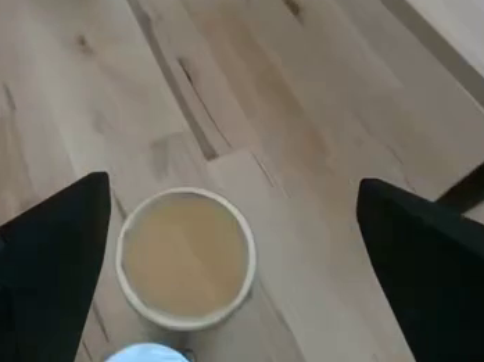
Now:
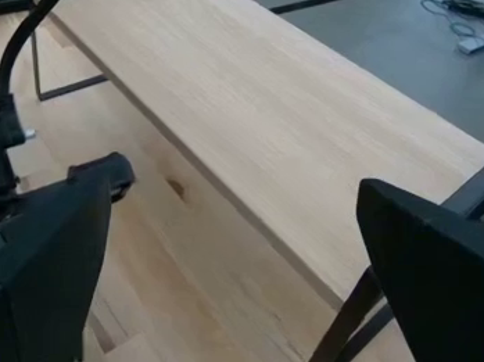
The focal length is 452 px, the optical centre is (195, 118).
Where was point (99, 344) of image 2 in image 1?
[201, 151]
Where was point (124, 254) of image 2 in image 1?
[231, 70]
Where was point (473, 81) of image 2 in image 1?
out of view
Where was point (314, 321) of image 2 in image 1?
[437, 162]
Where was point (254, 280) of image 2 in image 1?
[373, 113]
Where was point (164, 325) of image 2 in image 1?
[270, 143]
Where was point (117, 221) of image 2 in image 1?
[222, 36]
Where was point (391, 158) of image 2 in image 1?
out of view
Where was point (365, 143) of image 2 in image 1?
out of view
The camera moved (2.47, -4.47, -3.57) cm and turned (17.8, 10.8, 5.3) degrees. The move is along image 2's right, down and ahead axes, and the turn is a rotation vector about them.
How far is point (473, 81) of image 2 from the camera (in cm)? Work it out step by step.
In image 1: out of view, so can't triangulate
Depth: about 210.6 cm
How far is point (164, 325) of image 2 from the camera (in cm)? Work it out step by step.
In image 1: (270, 143)
Lens distortion: small
Without the rotation = (270, 143) rotated by (-17.8, -10.8, -5.3) degrees = (195, 286)
Parallax in y = 286 - 325 = -39 px
Pixels from centre = 286 - 118 = 168 px
Depth = (focal length * move down - pixels from centre * move ahead) / parallax = (452 * (-4.47) - 168 * (-3.57)) / (-39) = (-2020.44 - (-599.76)) / (-39) = -1420.68 / (-39) = 36.4 cm
